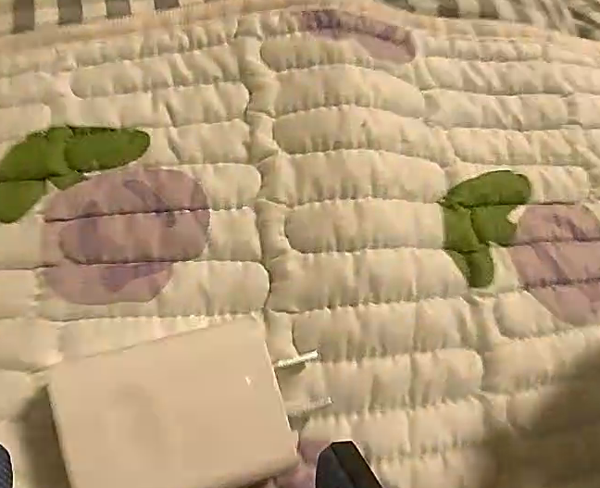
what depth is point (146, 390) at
Depth: 0.122 meters.
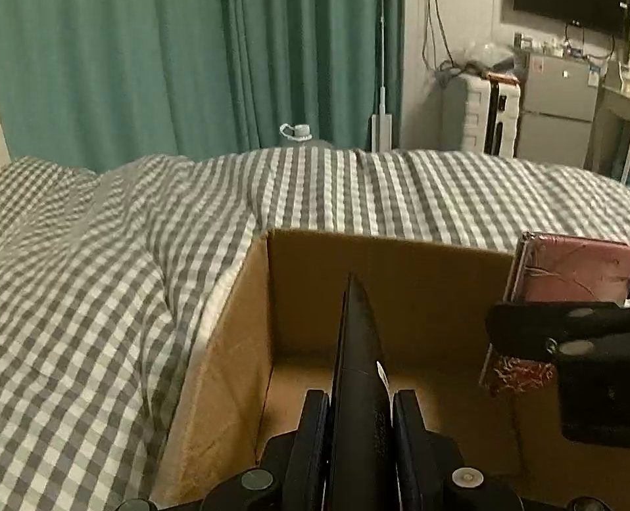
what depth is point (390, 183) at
Depth: 0.481 meters.
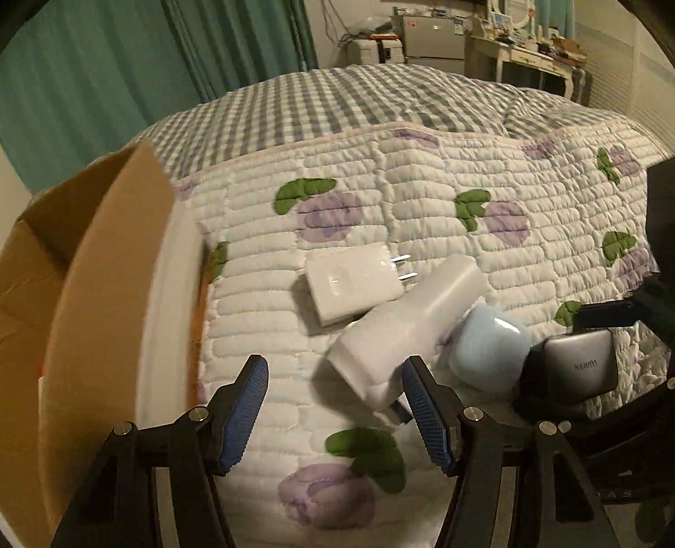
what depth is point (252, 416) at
Depth: 0.085 meters.
